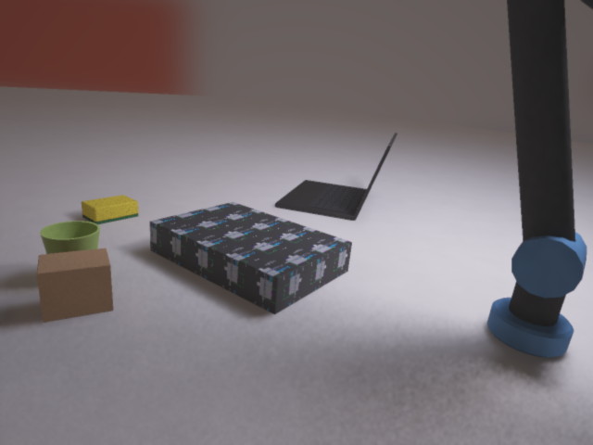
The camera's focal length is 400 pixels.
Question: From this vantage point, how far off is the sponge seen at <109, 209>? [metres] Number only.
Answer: 0.819

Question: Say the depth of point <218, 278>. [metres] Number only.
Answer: 0.614

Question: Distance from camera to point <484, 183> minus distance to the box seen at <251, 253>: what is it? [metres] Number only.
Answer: 0.966

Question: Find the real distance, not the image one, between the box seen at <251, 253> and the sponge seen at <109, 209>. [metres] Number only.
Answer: 0.384

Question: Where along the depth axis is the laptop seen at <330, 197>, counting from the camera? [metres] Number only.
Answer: 1.120

